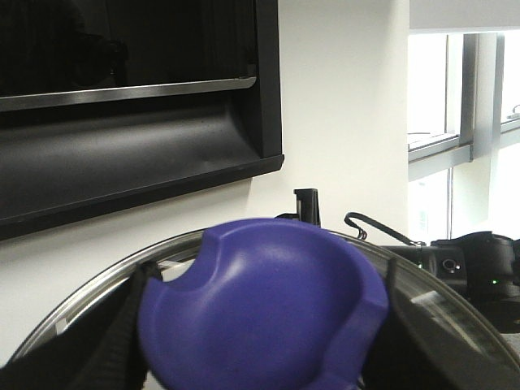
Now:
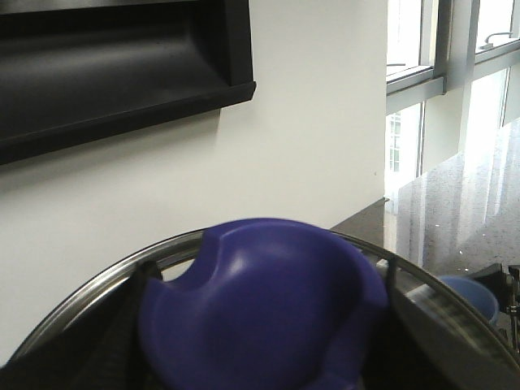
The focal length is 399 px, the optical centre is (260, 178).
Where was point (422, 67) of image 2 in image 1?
[447, 135]
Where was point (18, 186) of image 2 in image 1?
[75, 242]
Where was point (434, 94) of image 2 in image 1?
[461, 161]
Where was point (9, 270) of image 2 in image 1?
hidden
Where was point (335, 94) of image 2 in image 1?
[359, 164]
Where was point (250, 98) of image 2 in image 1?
[279, 169]
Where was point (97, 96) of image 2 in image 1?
[149, 167]
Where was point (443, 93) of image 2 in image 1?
[470, 160]
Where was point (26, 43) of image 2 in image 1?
[96, 124]
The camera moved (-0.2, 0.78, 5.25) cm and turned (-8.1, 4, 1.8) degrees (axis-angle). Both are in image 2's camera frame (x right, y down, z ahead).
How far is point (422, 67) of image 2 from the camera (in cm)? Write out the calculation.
In image 1: (447, 135)
Lens distortion: small
Corrected for the turn = (447, 135) rotated by (8.1, -4, -1.8) degrees = (416, 73)
Parallax in x = 416 - 422 = -6 px, too small to triangulate
Estimated depth ≈ 154.0 cm
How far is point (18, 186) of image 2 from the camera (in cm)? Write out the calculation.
In image 1: (75, 242)
Lens distortion: small
Corrected for the turn = (75, 242) rotated by (8.1, -4, -1.8) degrees = (44, 193)
Parallax in x = 44 - 18 = 26 px
Pixels from centre = 44 - 260 = -216 px
Depth = (focal length * move right - pixels from centre * move ahead) / parallax = (399 * (-0.2) - (-216) * 5.25) / 26 = (-79.8 - (-1134)) / 26 = 1054.2 / 26 = 40.5 cm
